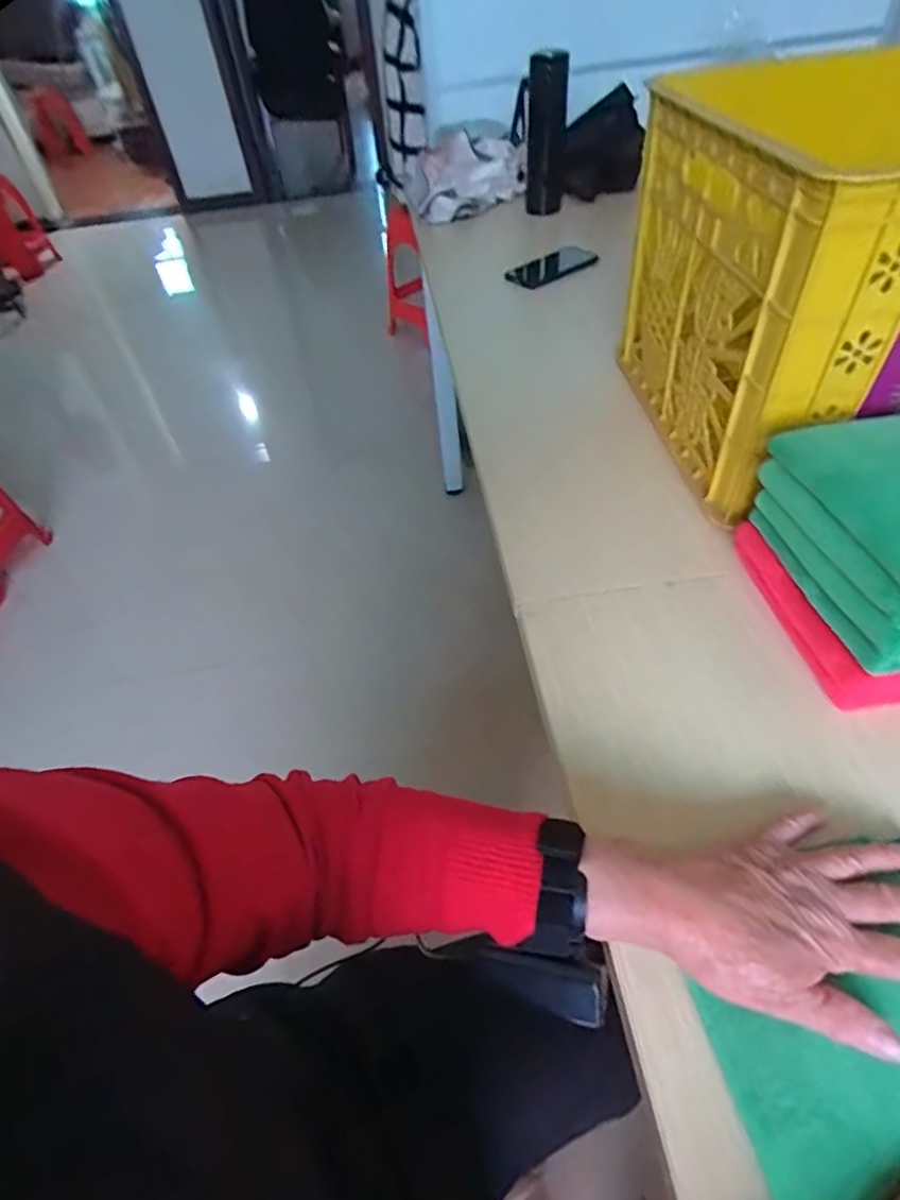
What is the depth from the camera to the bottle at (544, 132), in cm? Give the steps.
Edges: (549, 49), (542, 216)
True size parallel to the image plane ≈ 34.1 cm
Apparent size = √((549 − 542)² + (216 − 49)²) = 167 px
Focal length ≈ 600 px
Distance = focal length × true size / apparent size = 600 × 34.1 / 167 = 122.5 cm
